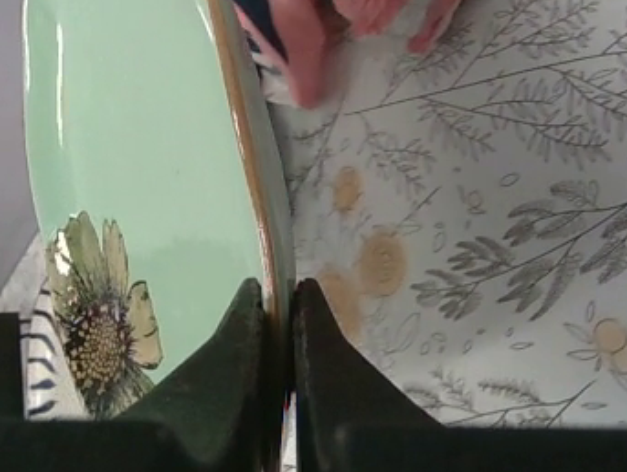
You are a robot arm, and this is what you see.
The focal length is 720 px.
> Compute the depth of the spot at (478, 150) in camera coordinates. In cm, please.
25.9 centimetres
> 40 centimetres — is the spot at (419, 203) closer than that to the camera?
yep
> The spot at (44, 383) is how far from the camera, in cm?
65.4 centimetres
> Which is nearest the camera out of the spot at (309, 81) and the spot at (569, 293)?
the spot at (569, 293)
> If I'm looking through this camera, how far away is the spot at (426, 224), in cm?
27.9 centimetres
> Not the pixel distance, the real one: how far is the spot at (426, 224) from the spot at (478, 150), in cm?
3.6 centimetres
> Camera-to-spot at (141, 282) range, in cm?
22.8 centimetres
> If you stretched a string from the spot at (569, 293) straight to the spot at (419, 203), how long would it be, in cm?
7.2 centimetres
